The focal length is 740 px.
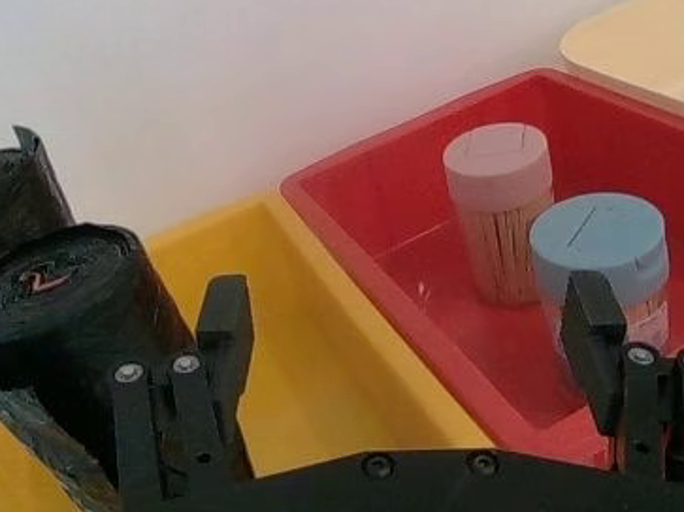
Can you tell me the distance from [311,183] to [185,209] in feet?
0.288

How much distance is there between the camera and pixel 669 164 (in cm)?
37.2

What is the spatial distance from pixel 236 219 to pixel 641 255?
226mm

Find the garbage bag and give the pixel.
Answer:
[53,328]

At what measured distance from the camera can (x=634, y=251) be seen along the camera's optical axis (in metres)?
0.264

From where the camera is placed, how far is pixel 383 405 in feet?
1.069

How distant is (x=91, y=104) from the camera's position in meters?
0.420

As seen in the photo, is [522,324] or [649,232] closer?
[649,232]

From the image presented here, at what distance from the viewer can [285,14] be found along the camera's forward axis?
0.441 metres

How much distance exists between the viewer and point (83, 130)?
1.390ft

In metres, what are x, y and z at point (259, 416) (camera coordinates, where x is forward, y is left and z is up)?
(0.382, 0.041, -0.081)

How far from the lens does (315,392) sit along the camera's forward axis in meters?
0.382

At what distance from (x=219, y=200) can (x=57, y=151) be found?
0.320 feet

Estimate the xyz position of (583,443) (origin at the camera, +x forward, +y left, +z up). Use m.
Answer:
(0.225, -0.074, -0.058)

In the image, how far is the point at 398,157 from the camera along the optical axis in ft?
1.460

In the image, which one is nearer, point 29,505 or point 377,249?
point 29,505

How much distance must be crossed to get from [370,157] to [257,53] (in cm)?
9.2

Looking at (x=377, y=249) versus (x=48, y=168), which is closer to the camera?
(x=48, y=168)
